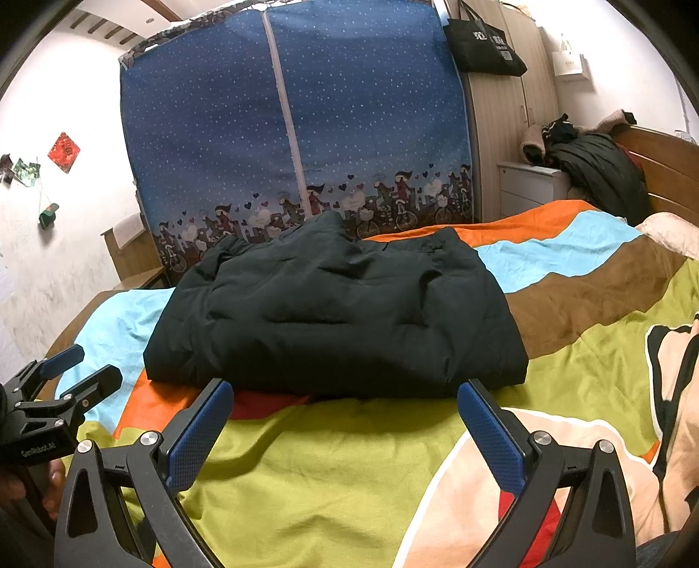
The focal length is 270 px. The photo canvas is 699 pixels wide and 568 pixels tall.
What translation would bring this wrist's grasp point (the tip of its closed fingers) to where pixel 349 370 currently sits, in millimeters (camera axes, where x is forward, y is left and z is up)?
(134, -3, -32)

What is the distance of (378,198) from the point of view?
3.342 ft

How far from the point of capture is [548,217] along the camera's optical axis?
0.56 meters

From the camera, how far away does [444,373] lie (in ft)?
0.82

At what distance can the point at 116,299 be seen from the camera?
489 millimetres

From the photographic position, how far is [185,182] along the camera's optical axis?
90.2 centimetres

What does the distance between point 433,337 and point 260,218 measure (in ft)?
3.03

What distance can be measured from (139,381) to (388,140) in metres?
1.10

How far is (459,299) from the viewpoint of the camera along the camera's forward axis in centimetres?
29.5

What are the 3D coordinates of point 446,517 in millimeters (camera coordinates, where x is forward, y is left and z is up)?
(158, -84, -179)

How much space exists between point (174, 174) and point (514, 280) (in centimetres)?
124.1

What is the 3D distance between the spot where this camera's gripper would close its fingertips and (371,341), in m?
0.13

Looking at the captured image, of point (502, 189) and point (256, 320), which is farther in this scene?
point (502, 189)

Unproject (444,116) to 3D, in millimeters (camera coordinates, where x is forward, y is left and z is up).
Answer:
(904, -432, 809)

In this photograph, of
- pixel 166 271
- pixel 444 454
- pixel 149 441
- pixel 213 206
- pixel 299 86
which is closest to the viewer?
pixel 149 441

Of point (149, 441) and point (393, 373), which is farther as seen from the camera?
point (393, 373)

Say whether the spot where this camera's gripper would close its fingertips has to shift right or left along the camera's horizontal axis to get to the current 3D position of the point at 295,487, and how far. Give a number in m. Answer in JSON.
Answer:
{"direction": "left", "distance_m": 0.048}

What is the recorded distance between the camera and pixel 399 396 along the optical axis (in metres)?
0.27

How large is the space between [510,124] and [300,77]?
102.8cm

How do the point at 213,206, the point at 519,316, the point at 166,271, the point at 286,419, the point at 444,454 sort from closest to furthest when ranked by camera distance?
the point at 444,454, the point at 286,419, the point at 519,316, the point at 213,206, the point at 166,271

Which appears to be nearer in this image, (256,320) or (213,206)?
(256,320)

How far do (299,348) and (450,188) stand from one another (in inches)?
44.09

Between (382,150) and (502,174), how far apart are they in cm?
64.6

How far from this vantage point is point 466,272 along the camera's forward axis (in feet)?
1.11

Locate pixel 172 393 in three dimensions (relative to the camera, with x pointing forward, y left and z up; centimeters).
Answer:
(31.9, 25.5, -13.4)

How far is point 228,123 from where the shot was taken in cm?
80.4

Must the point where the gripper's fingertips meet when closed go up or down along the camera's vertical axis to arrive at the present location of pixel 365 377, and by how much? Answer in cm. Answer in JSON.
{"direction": "down", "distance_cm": 4.0}
